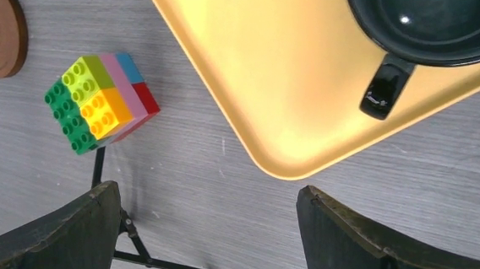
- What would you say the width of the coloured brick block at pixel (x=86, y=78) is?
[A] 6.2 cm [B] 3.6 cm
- [B]
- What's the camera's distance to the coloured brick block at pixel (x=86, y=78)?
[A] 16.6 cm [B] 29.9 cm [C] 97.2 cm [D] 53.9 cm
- [B]
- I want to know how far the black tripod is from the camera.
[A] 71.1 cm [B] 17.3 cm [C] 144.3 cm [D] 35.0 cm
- [D]
